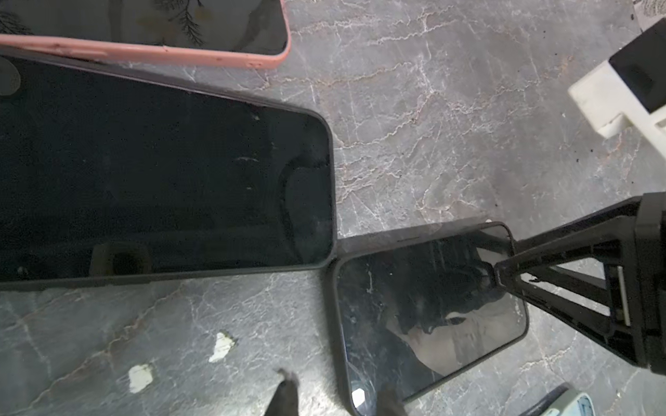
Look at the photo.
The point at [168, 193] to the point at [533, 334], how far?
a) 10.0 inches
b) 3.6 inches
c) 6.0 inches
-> a
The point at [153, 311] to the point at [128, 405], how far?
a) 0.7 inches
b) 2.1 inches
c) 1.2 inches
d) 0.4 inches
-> c
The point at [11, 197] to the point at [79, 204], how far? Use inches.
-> 0.7 inches
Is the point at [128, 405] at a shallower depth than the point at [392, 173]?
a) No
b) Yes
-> b
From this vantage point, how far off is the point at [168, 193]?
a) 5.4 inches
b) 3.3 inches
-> a
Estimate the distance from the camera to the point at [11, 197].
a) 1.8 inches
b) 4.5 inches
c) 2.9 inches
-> b
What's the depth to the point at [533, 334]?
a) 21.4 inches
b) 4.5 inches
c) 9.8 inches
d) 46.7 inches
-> c
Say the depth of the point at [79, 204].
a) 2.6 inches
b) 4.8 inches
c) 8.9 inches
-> b
